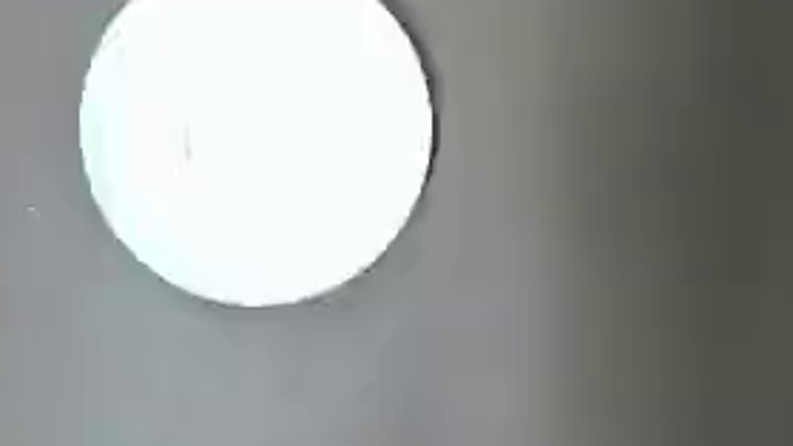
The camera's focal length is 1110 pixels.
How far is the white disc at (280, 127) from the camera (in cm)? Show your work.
Actual size ≈ 18.8 cm
Endpoints: (81, 127), (433, 127)
Apparent size = 433 − 81 = 352 px
Depth = focal length × actual size ÷ apparent size = 1110 × 18.8 ÷ 352 = 59.3 cm
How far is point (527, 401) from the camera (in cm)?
61.1
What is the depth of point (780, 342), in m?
0.600
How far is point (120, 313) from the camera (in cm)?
61.5
